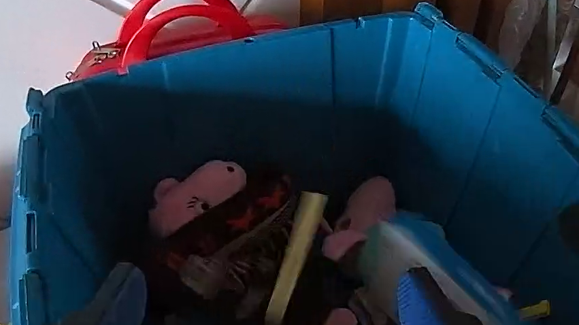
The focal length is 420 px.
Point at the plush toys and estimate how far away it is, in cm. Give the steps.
Location: (201, 187)
Edges: (149, 218), (237, 164)
Span in the image = √((237 - 149)² + (218 - 164)²) = 103 px
True span ≈ 10.5 cm
Depth = focal length · true span / span in the image = 420 · 10.5 / 103 = 42.8 cm
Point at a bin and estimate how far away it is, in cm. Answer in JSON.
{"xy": [405, 109], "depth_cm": 45.9}
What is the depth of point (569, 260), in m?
0.28
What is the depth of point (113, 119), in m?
0.36
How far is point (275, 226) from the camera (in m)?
0.40
